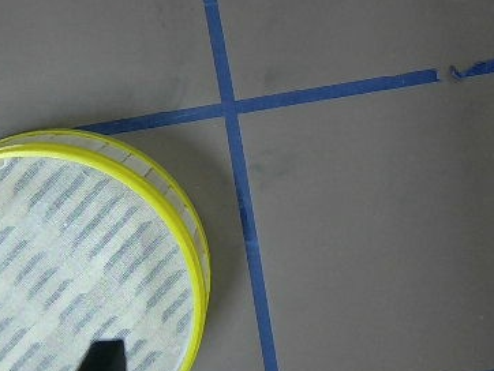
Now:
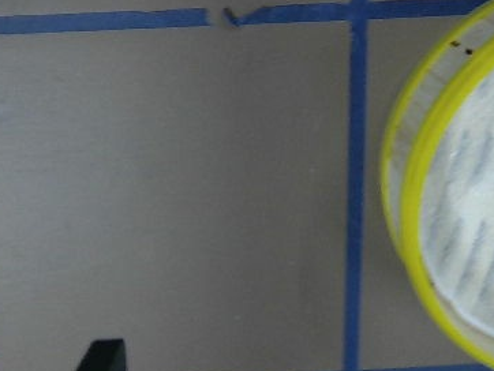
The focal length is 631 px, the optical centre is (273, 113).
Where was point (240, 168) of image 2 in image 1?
[472, 190]
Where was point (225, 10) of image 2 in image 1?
[450, 67]
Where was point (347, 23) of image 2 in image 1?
out of view
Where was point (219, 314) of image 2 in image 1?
[464, 317]
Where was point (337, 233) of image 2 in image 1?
out of view
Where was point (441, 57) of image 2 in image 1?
out of view
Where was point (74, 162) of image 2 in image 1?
[342, 200]
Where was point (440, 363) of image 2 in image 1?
out of view
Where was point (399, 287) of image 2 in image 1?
out of view
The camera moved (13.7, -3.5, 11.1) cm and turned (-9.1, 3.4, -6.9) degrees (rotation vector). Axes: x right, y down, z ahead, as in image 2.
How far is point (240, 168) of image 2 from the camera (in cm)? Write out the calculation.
Match in image 1: (472, 190)
Lens distortion: small
Without the rotation = (472, 190) rotated by (9.1, -3.4, 6.9) degrees = (426, 110)
Shift in x = 426 - 240 = 186 px
Pixels from centre = 426 - 273 = 153 px
Depth = (focal length · move right - pixels from centre · move ahead) / shift = (631 · 13.7 - 153 · 11.1) / 186 = (8644.7 - 1698.3) / 186 = 6946.4 / 186 = 37.3 cm
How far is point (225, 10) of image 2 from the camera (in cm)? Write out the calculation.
Match in image 1: (450, 67)
Lens distortion: small
Without the rotation = (450, 67) rotated by (9.1, -3.4, 6.9) degrees = (424, -14)
Shift in x = 424 - 225 = 199 px
Pixels from centre = 424 - 273 = 151 px
Depth = (focal length · move right - pixels from centre · move ahead) / shift = (631 · 13.7 - 151 · 11.1) / 199 = (8644.7 - 1676.1) / 199 = 6968.6 / 199 = 35.0 cm
